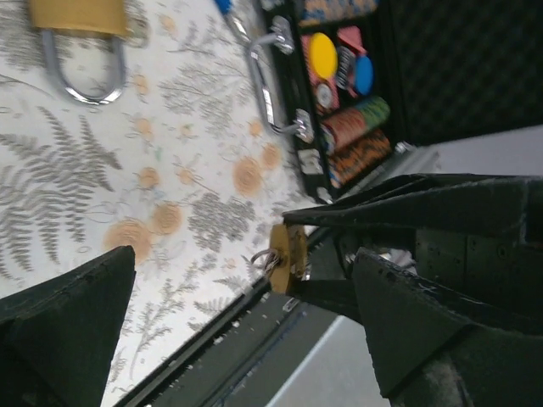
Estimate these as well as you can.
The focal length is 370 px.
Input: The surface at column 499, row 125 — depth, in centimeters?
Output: 54.2 centimeters
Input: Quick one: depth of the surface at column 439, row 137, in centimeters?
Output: 57.0 centimeters
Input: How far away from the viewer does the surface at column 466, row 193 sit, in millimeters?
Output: 139 millimeters
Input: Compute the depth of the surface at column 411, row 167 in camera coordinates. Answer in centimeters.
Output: 69.6 centimeters
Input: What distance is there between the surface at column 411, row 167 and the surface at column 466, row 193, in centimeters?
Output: 59.0 centimeters
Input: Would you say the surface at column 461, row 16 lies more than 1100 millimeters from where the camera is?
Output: no
